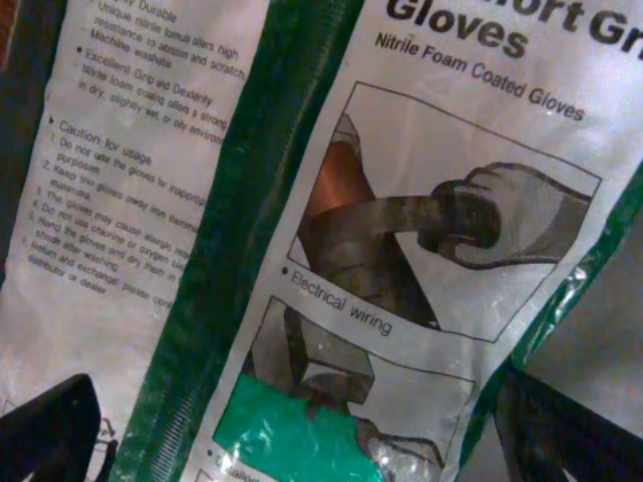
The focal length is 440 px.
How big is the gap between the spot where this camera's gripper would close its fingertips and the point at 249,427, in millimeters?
16

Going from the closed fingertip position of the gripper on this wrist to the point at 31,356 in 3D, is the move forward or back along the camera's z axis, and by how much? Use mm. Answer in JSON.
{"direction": "forward", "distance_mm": 22}

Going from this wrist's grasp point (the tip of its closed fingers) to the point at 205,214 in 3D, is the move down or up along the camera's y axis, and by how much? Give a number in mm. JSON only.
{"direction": "up", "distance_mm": 40}

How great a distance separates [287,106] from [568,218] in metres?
0.060

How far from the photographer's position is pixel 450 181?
88 millimetres

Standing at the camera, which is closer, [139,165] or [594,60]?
[594,60]

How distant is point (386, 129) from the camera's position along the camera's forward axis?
89mm

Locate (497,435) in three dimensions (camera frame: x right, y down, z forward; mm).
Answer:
(38, 42, 95)

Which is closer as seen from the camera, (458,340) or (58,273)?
(458,340)

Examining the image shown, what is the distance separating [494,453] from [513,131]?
6.8 centimetres

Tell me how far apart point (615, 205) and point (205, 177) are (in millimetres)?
85

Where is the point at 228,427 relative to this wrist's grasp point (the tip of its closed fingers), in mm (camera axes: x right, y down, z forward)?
(-16, 11, 7)

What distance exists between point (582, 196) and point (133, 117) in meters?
0.099

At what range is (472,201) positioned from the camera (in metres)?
0.087

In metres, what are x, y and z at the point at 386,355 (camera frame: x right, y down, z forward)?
(0.014, 0.024, 0.093)

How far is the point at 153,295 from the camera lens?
0.107 metres

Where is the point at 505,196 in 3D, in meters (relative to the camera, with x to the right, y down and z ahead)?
(0.036, -0.009, 0.087)

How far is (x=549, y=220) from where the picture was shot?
0.086 meters

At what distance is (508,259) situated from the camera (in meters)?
0.087

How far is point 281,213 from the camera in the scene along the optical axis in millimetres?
94

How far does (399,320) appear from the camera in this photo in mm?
91

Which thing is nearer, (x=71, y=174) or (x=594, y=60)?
(x=594, y=60)

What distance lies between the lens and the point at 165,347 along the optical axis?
106mm

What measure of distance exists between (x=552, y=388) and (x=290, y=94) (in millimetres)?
79

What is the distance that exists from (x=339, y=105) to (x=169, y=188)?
4.5 cm
